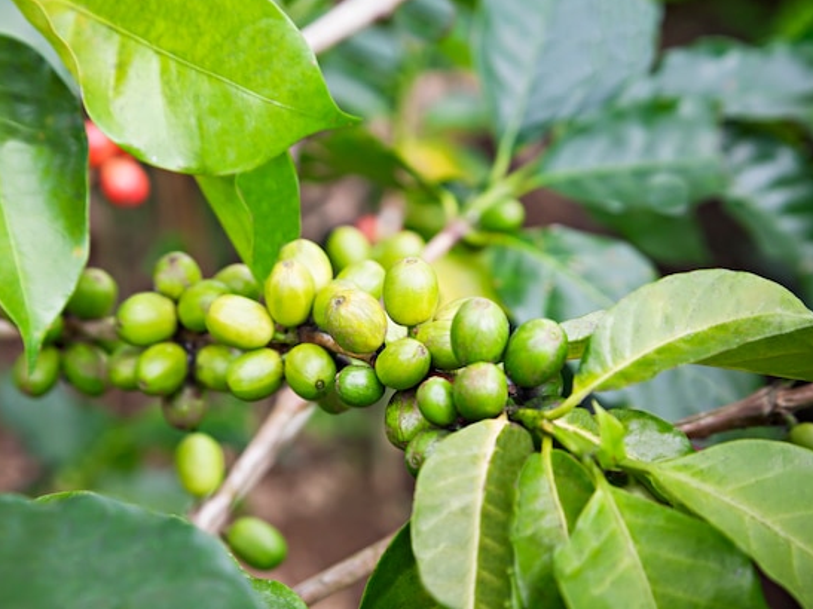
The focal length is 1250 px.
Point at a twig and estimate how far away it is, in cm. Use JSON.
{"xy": [254, 459], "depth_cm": 32.7}
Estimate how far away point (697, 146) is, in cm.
38.7
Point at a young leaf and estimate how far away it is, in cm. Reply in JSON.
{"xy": [702, 329], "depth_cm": 23.7}
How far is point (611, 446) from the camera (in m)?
0.228
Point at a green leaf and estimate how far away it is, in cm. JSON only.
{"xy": [638, 158], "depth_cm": 39.1}
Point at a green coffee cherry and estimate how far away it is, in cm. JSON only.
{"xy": [289, 293], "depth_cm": 25.8}
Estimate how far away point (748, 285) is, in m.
0.238
